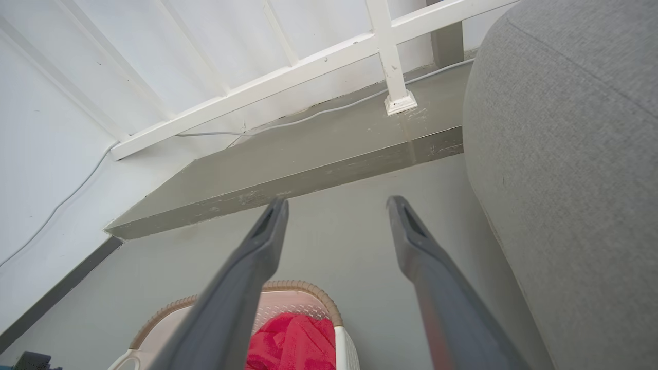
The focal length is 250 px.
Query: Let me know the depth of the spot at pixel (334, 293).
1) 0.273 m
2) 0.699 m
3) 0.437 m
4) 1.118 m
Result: 3)
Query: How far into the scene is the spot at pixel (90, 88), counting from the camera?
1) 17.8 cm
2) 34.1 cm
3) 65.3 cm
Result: 3)
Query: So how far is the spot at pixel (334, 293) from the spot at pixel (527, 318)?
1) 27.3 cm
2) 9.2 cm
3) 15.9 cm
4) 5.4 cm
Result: 1)
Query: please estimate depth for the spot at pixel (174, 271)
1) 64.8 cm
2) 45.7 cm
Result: 1)
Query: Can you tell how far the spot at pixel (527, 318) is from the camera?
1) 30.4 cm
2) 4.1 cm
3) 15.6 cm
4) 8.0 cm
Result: 1)
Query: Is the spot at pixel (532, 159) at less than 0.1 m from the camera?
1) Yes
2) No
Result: 2)
